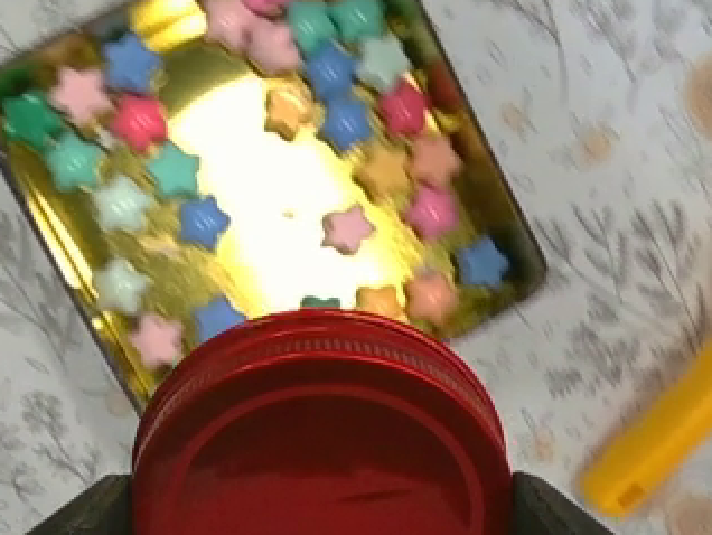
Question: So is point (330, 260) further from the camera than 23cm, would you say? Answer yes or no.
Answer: Yes

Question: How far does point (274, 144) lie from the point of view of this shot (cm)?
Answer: I'd estimate 38.9cm.

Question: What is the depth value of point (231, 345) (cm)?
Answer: It's roughly 13.6cm from the lens.

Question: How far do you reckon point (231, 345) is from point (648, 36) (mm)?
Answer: Looks like 343mm.

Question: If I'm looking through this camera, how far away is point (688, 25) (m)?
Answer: Somewhere near 0.424m.

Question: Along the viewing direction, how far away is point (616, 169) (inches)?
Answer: Estimated at 16.4in.

